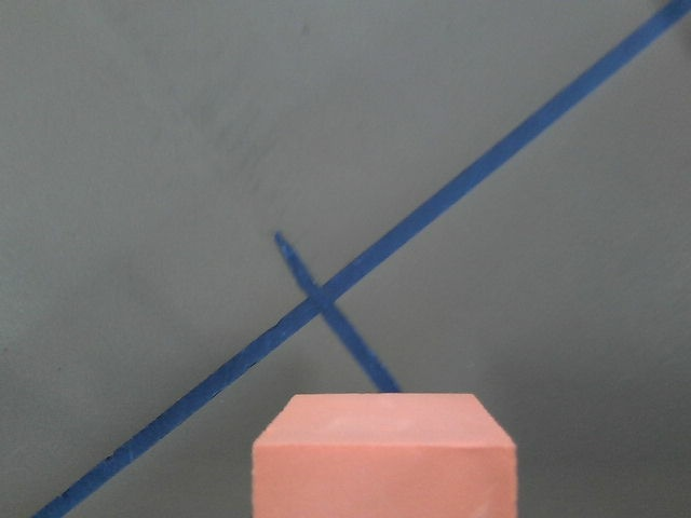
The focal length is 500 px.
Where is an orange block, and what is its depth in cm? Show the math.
Location: (339, 455)
Edges: (253, 455), (514, 455)
Span in pixels = 514 - 253 = 261 px
Real span ~ 6.2 cm
Depth = focal length * real span / span in pixels = 500 * 6.2 / 261 = 11.9 cm
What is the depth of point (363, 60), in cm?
25.3
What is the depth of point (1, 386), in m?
0.256
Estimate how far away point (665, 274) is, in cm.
24.7
